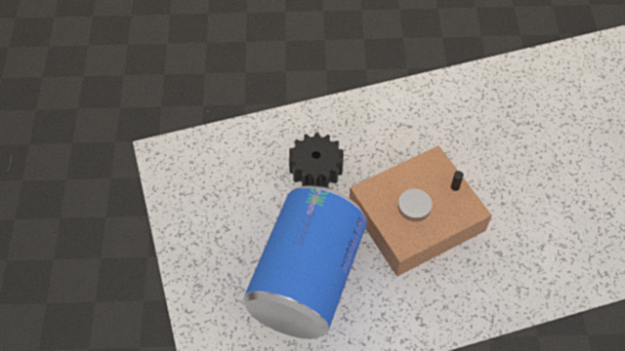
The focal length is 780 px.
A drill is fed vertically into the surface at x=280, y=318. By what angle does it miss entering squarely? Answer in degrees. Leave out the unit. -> 90
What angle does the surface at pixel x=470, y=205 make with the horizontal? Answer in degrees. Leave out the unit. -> 0
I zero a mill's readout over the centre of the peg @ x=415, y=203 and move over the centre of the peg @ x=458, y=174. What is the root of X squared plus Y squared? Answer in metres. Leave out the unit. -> 0.043
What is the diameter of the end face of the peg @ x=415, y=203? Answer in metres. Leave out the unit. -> 0.029
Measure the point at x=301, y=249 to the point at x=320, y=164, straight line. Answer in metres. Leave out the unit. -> 0.125
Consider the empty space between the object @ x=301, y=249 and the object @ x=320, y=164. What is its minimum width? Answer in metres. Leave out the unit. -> 0.032
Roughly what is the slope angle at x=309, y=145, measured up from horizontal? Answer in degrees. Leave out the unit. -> 0
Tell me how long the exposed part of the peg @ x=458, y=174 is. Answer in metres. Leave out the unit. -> 0.021
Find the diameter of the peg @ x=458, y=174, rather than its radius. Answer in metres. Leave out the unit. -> 0.009
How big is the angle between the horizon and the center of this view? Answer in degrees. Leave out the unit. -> 58
